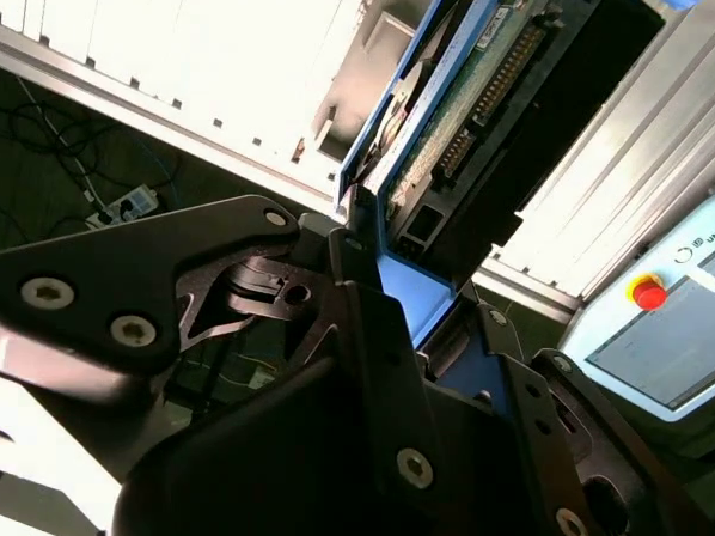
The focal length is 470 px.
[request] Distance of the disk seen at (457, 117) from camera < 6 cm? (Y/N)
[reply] N
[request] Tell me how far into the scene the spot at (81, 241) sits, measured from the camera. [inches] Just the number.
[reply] 3.0
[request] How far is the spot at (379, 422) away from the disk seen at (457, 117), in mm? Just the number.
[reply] 87
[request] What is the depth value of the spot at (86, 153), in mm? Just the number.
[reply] 1324
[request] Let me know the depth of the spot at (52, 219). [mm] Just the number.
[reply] 1424
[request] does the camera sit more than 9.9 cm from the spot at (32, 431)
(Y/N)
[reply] N
